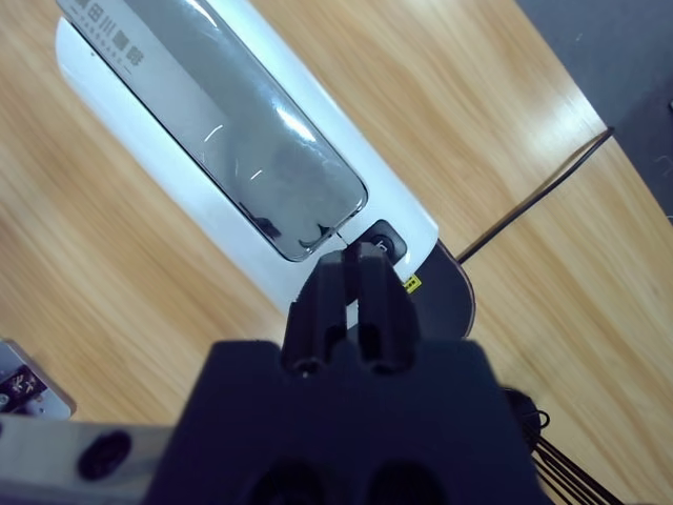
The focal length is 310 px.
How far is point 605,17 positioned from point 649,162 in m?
0.591

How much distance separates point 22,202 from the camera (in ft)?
1.057

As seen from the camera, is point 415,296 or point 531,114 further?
point 531,114

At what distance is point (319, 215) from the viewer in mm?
144

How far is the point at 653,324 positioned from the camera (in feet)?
1.336

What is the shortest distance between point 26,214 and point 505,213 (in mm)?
536

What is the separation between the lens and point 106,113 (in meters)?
0.145

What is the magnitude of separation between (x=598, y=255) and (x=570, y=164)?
0.120 m

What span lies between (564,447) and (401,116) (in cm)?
47.2

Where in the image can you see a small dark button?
(383,244)

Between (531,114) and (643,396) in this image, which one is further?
(643,396)

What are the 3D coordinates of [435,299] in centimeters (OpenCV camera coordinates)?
(5.8, 2.0, 20.0)

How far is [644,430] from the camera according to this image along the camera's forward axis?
16.43 inches

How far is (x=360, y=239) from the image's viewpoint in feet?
0.483

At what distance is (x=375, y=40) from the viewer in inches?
13.82

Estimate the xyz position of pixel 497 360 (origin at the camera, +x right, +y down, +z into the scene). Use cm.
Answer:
(19.0, 11.5, 38.9)

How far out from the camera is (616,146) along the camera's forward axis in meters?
0.385

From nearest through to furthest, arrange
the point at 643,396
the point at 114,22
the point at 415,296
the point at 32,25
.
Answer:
the point at 114,22
the point at 415,296
the point at 32,25
the point at 643,396
